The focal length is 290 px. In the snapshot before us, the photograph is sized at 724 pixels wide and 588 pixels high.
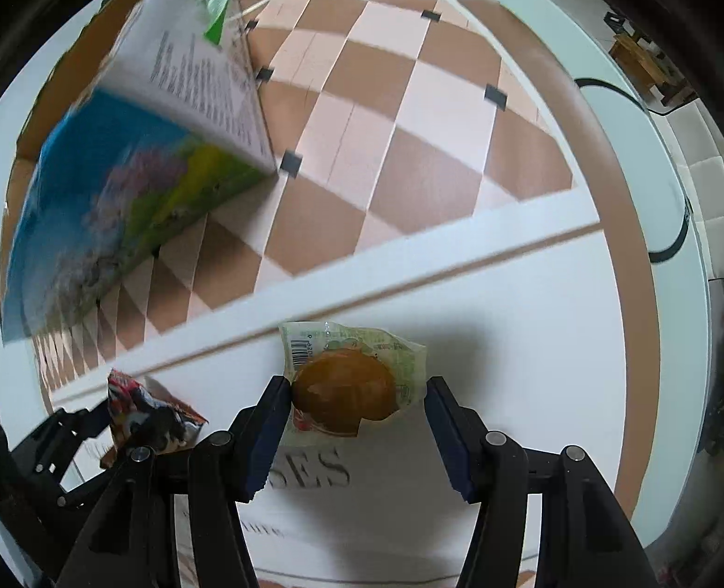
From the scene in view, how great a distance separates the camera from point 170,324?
14.4cm

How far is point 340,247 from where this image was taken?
0.118 meters

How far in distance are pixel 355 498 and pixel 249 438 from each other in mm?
89

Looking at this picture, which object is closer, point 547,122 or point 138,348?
point 547,122

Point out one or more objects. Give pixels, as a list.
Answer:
- clear-wrapped brown bun (345, 393)

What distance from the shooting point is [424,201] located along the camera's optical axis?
0.360 ft

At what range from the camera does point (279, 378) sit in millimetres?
108

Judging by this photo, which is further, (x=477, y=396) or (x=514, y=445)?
(x=477, y=396)

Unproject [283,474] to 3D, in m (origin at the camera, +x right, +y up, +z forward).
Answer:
(-0.044, -0.101, 0.133)

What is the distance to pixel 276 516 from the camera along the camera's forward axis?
0.138 meters

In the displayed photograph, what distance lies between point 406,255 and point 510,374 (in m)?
0.065

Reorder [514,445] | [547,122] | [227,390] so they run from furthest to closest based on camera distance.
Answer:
[227,390] > [547,122] > [514,445]

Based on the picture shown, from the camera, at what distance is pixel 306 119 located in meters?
0.119

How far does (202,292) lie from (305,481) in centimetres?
11.7

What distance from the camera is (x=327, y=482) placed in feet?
0.419

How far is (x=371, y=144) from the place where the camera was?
0.368 feet

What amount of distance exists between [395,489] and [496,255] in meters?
0.121

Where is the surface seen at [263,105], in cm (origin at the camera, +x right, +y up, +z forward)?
(-5.3, 10.3, 12.4)
